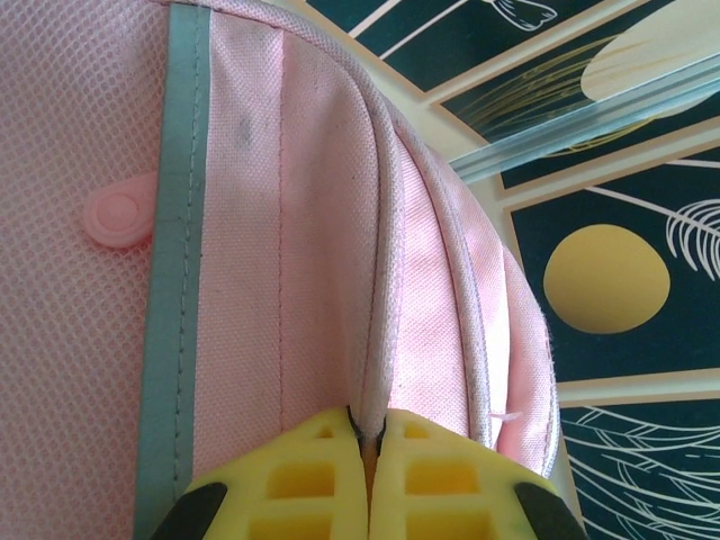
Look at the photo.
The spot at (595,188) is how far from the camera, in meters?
0.727
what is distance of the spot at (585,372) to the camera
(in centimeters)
72.2
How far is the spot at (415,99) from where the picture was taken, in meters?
0.595
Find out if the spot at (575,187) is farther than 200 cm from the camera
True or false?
False.
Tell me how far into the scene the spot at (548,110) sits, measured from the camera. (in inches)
27.5
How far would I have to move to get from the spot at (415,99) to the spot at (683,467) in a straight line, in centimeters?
65.3
